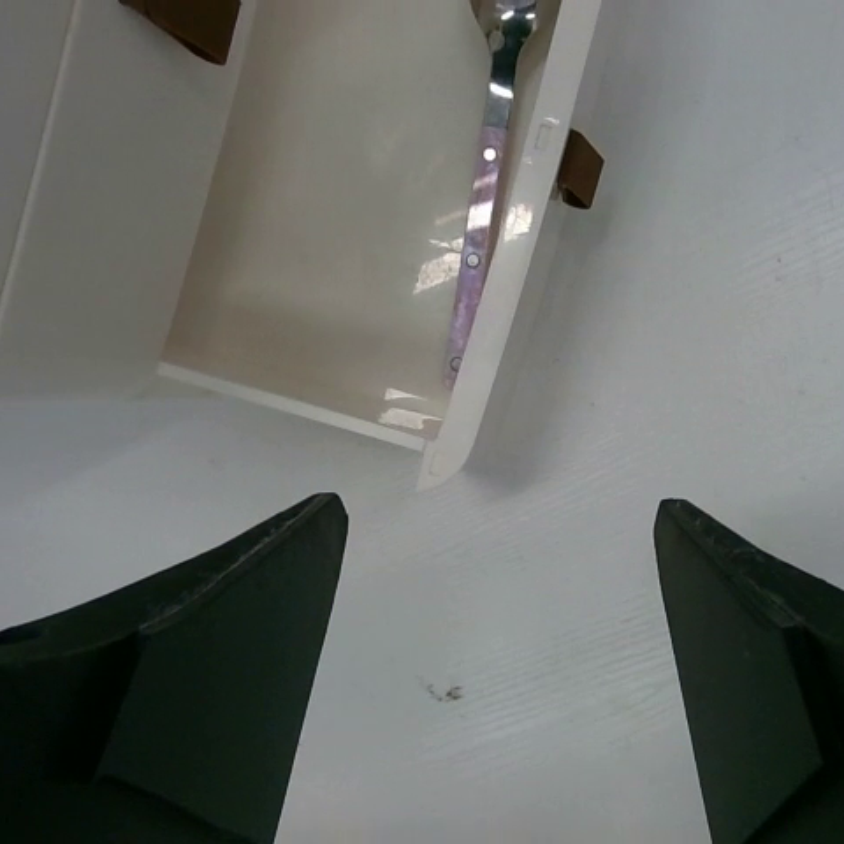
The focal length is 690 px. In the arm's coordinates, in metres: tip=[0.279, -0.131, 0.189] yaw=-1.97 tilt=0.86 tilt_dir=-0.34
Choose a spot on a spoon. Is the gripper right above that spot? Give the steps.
Spoon: pixel (505, 39)
Where the gripper would land: (539, 461)
Error right in the picture ≈ -0.015 m
Error up in the picture ≈ 0.184 m
Picture right, in the arm's axes = (cos(yaw), sin(yaw)) = (cos(-1.97), sin(-1.97)) = (-0.389, -0.921)
Picture up, in the arm's axes = (-sin(yaw), cos(yaw)) = (0.921, -0.389)
Move = error right * picture right + error up * picture up = -0.015 * (-0.389, -0.921) + 0.184 * (0.921, -0.389) = (0.175, -0.058) m
Target = tip + move = (0.279, -0.131) + (0.175, -0.058) = (0.454, -0.189) m
Distance to move = sqrt(0.175^2 + (-0.058)^2) = 0.184 m
Lined up (within 0.02 m)? 0.184 >= 0.02, so no
